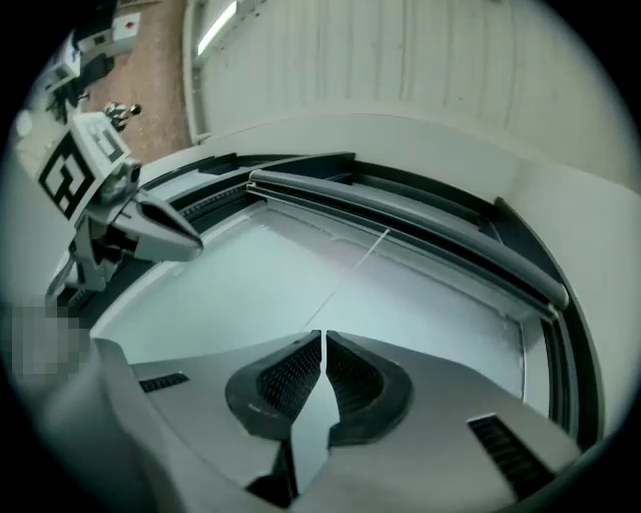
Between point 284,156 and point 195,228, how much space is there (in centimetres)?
120.7

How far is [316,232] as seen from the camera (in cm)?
36.4

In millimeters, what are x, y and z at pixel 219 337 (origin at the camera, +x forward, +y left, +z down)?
(179, 147, 118)

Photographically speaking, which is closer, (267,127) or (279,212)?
(279,212)

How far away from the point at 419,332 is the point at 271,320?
216mm

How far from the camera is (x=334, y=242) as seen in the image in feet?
1.102

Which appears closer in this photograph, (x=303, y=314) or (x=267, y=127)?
(x=303, y=314)

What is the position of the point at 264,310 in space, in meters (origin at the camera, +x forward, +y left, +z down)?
(0.216, 0.087, 0.084)

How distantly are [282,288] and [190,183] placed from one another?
1.384 metres

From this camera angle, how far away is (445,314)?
0.660ft

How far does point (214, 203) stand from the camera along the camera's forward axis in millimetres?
357

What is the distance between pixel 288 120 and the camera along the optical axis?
3.410ft

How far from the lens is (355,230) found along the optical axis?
0.309 meters

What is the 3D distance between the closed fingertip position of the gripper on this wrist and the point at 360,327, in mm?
119

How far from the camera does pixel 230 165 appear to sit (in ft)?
5.443

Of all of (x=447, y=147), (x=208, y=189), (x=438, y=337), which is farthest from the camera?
(x=447, y=147)

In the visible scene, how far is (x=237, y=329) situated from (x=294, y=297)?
0.325 ft

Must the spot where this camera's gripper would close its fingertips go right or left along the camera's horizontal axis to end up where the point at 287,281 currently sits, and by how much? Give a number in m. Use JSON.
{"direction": "left", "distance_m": 0.052}

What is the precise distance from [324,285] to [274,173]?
342 millimetres

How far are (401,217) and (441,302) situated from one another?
16.4 centimetres

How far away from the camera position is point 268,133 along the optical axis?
4.047ft

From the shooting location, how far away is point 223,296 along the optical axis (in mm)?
230

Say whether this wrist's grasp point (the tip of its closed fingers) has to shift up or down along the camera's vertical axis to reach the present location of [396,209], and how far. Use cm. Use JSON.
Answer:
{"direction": "up", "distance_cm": 13.0}

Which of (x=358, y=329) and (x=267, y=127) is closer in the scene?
(x=358, y=329)

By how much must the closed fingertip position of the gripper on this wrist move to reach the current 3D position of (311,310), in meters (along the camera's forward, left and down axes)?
(0.112, 0.008, 0.029)

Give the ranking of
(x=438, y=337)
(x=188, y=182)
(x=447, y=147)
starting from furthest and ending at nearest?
(x=188, y=182)
(x=447, y=147)
(x=438, y=337)

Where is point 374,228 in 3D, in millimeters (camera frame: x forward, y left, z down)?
(254, -91, -46)
